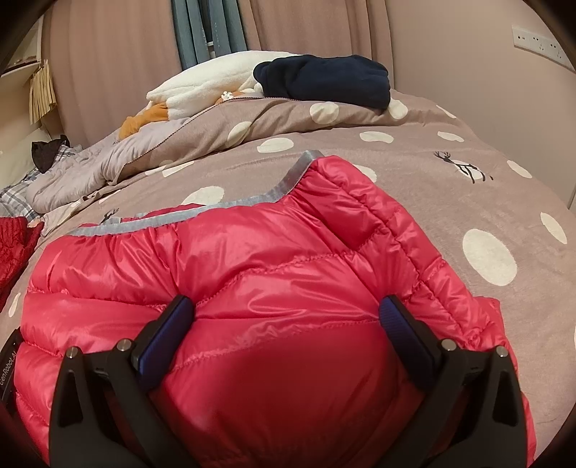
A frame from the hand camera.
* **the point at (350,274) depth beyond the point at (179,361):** 38 millimeters
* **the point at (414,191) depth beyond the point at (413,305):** 111 millimeters
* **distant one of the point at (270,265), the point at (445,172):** the point at (445,172)
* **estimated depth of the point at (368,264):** 121 millimeters
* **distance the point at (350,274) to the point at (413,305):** 42 millimeters
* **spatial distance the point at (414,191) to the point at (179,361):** 257 millimeters
